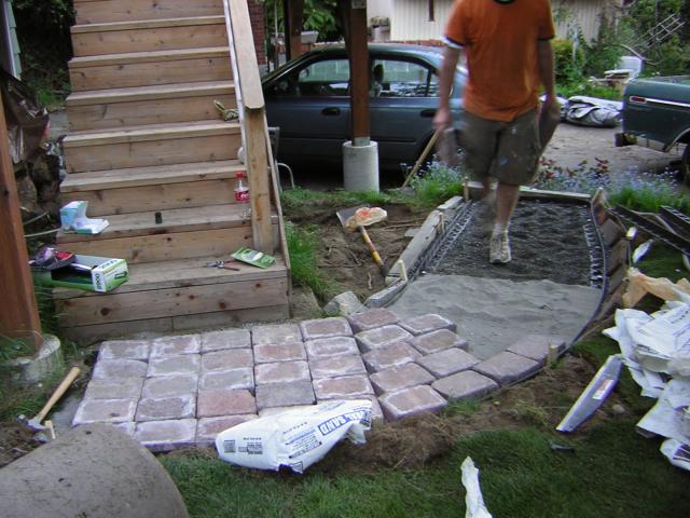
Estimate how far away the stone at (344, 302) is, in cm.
353.0
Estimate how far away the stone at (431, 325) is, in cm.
346.3
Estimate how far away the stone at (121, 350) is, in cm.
328.6
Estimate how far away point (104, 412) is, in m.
2.771
